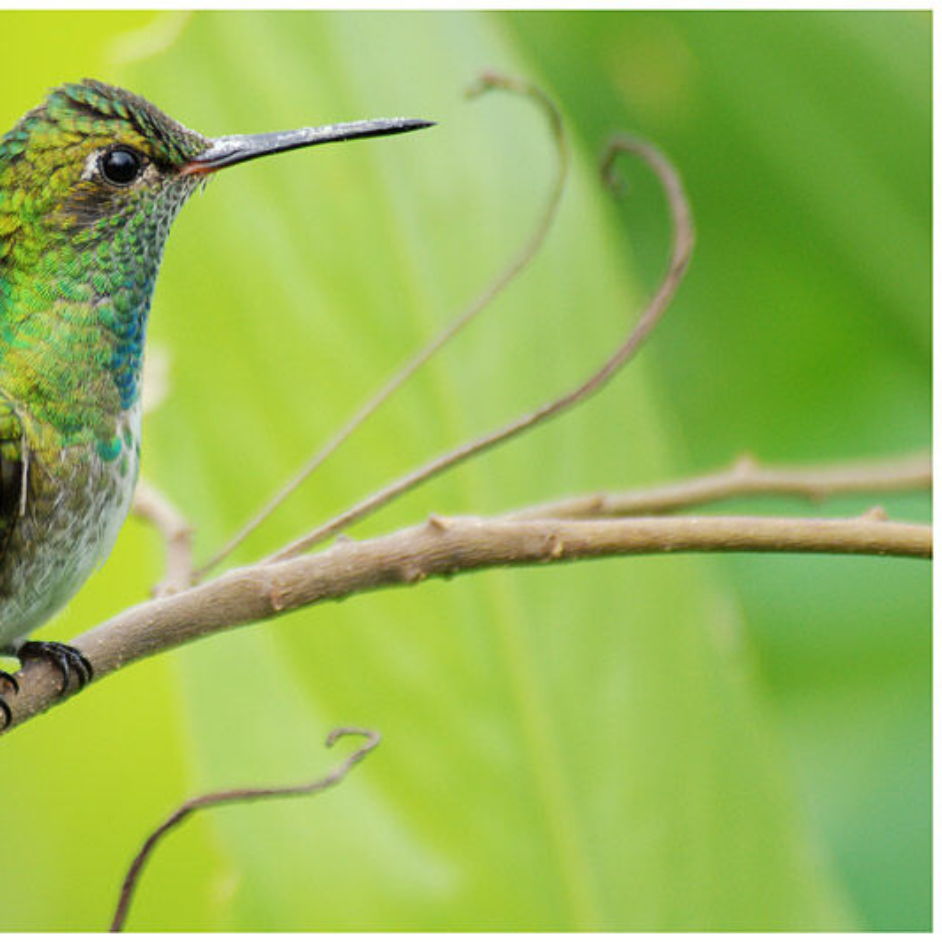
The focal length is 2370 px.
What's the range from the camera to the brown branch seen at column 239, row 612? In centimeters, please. 19 cm.
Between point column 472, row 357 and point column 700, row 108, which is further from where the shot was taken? Point column 700, row 108.
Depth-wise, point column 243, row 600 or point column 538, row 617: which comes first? Point column 243, row 600.
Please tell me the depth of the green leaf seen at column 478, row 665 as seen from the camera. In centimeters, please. 23 cm.
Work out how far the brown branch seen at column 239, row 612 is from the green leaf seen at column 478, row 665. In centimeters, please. 5 cm.
